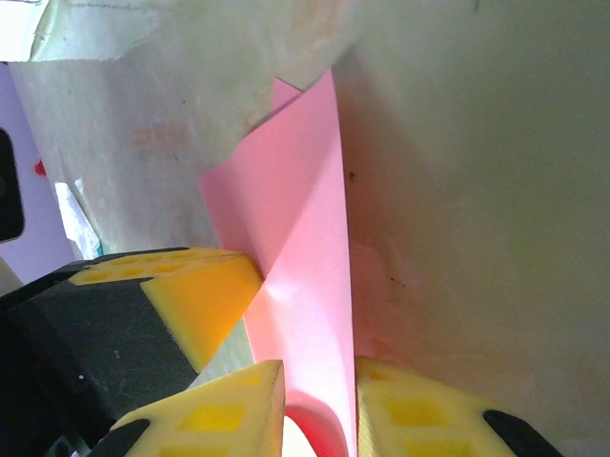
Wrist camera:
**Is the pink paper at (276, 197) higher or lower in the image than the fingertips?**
higher

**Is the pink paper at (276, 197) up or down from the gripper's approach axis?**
up

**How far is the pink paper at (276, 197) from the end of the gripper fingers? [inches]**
2.1 inches

